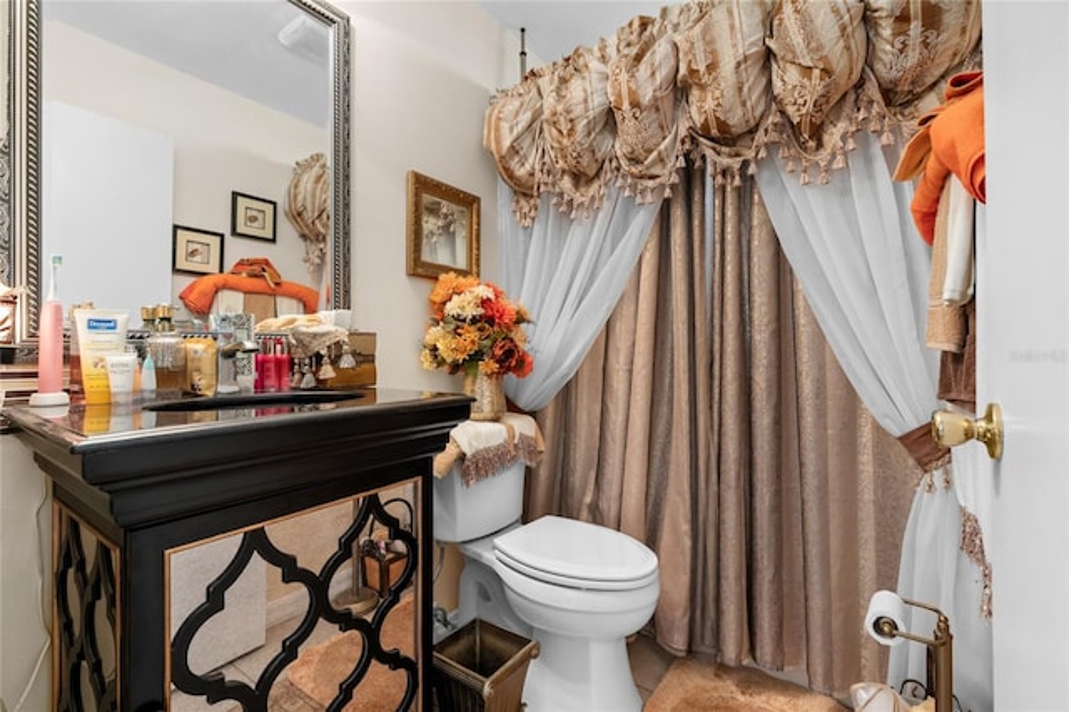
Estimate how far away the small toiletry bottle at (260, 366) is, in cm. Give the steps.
Opposite edges: (260, 340), (259, 391)
Physical size ≈ 12.8 cm
Size in pixels = √((260 - 259)² + (391 - 340)²) = 51 px
Focal length ≈ 510 px
Depth = focal length · physical size / size in pixels = 510 · 12.8 / 51 = 128.0 cm
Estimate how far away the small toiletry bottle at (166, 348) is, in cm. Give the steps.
Opposite edges: (162, 304), (169, 392)
Physical size ≈ 19.9 cm
Size in pixels = √((169 - 162)² + (392 - 304)²) = 88 px
Depth = focal length · physical size / size in pixels = 510 · 19.9 / 88 = 115.3 cm
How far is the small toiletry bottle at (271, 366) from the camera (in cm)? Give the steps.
Opposite edges: (270, 337), (271, 390)
Physical size ≈ 13.4 cm
Size in pixels = √((271 - 270)² + (390 - 337)²) = 53 px
Depth = focal length · physical size / size in pixels = 510 · 13.4 / 53 = 128.9 cm
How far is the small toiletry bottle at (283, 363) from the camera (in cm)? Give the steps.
Opposite edges: (281, 336), (282, 390)
Physical size ≈ 14.1 cm
Size in pixels = √((282 - 281)² + (390 - 336)²) = 54 px
Depth = focal length · physical size / size in pixels = 510 · 14.1 / 54 = 133.2 cm
